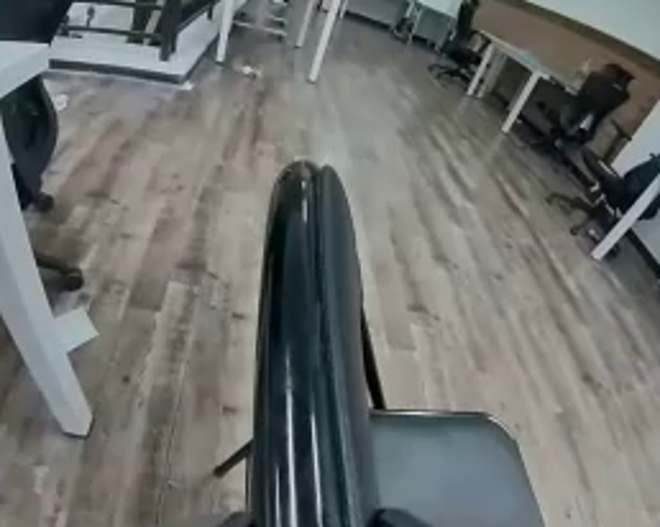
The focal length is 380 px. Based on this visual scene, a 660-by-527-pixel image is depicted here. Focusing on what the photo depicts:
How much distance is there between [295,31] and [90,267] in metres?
4.026

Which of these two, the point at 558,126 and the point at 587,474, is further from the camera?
the point at 558,126

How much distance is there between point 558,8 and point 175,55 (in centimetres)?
435.7

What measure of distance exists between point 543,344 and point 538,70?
10.904 ft

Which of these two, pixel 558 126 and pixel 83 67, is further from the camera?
pixel 558 126

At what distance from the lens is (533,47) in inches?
170.60

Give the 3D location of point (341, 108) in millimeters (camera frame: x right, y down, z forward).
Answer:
(85, -1109, 2712)

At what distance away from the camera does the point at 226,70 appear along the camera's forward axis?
8.723ft

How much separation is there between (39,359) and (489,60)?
5529 mm

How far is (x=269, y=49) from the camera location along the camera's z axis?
338.7cm

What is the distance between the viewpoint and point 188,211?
1377 millimetres

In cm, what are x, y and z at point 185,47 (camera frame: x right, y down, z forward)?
(-102.7, -160.7, 259.0)

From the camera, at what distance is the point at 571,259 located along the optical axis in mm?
2178

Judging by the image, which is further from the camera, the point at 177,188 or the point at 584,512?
the point at 177,188

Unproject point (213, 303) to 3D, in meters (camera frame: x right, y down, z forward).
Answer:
(-0.344, 0.112, 1.102)

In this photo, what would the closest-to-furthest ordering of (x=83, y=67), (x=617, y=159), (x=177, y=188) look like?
(x=177, y=188) < (x=83, y=67) < (x=617, y=159)

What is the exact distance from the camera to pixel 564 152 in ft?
12.094

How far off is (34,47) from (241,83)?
2494mm

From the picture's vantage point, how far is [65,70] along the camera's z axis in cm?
207.5

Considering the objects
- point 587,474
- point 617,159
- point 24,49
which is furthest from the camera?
point 617,159

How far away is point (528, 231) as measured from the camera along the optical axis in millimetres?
2235

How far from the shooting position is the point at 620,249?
8.584ft

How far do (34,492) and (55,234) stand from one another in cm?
82.6
